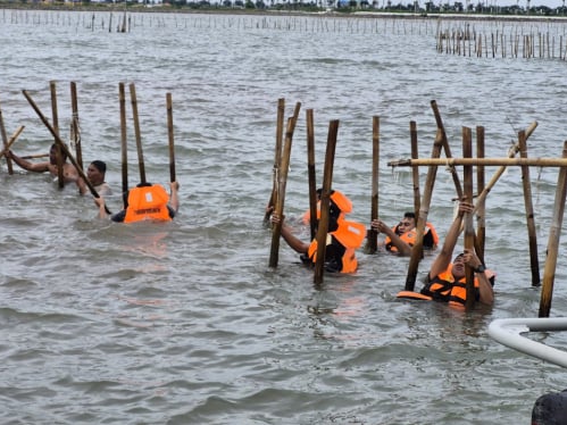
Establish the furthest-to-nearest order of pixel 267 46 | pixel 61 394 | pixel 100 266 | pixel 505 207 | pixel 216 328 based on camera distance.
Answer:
pixel 267 46
pixel 505 207
pixel 100 266
pixel 216 328
pixel 61 394

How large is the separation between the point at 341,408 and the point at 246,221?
26.3 ft

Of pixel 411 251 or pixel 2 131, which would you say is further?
pixel 2 131

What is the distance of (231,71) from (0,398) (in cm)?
3635

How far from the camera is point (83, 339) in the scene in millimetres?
10722

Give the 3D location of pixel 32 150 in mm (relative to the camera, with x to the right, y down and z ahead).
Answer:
(-5696, -1405, 23799)

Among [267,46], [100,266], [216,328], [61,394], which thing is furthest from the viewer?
[267,46]

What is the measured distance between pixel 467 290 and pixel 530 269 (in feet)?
9.08

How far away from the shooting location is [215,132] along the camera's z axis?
2631 centimetres

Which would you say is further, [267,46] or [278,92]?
[267,46]

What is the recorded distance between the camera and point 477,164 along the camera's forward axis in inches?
285

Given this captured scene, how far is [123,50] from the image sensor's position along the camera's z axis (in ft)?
189

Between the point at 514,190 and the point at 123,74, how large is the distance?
909 inches

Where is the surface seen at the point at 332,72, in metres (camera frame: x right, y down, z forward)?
(2.12, -6.11, 45.93)

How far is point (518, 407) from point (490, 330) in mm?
3441

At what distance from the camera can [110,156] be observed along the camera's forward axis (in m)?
23.1

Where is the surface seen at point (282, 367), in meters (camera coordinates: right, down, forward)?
(-0.01, 1.49, 10.13)

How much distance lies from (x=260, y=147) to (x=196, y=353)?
47.3 ft

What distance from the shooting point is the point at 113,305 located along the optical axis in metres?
11.9

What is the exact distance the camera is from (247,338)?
1095cm

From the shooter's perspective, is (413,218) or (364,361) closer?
(364,361)

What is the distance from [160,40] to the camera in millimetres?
73886

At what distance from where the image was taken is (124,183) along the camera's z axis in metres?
17.3
